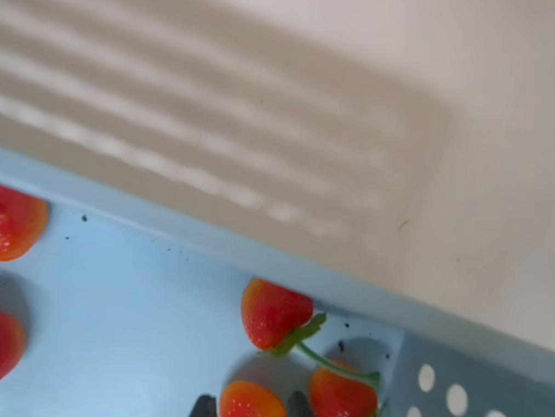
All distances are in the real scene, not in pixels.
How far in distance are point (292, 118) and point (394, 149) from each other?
46 millimetres

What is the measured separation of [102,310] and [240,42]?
113mm

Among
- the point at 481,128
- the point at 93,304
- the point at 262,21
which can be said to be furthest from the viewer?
the point at 481,128

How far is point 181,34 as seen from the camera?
0.146 metres

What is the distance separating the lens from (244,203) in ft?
0.488

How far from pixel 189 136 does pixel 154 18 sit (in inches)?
1.82

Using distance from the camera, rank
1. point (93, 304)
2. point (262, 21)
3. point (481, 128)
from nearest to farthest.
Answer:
point (93, 304)
point (262, 21)
point (481, 128)

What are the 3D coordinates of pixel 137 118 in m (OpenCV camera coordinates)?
(-0.056, -0.033, 0.141)

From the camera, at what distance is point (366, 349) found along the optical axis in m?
0.154

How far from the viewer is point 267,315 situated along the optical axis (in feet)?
0.460

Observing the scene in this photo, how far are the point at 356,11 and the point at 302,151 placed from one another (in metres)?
0.062

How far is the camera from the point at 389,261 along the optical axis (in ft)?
0.531

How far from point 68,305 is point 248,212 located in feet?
0.248

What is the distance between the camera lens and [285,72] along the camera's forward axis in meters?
0.155

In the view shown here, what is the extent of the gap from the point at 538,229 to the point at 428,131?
6.5 cm

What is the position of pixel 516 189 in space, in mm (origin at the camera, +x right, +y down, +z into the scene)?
(105, -8, 177)

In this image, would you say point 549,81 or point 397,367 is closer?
point 397,367

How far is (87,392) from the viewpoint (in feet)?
0.421

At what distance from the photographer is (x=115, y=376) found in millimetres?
131

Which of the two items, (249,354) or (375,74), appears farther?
(375,74)

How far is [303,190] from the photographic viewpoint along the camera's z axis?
15.5 cm

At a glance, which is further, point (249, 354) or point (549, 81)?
point (549, 81)

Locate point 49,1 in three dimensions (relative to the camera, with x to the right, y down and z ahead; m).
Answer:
(-0.090, -0.076, 0.135)
